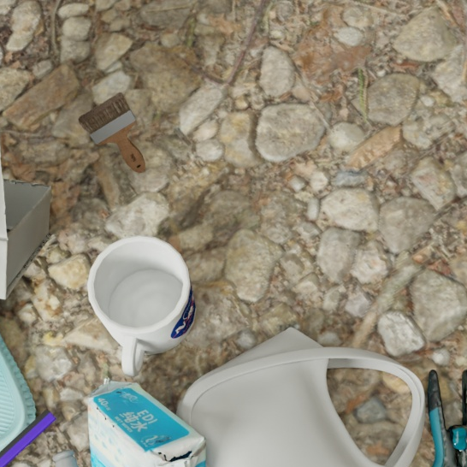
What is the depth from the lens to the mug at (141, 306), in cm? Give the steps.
Opposite edges: (117, 240), (170, 349)
True size across the view ≈ 11.3 cm
Size in pixels = sqrt((170 - 117)^2 + (349 - 240)^2) = 121 px
Focal length ≈ 780 px
Depth = focal length * true size / size in pixels = 780 * 11.3 / 121 = 72.8 cm
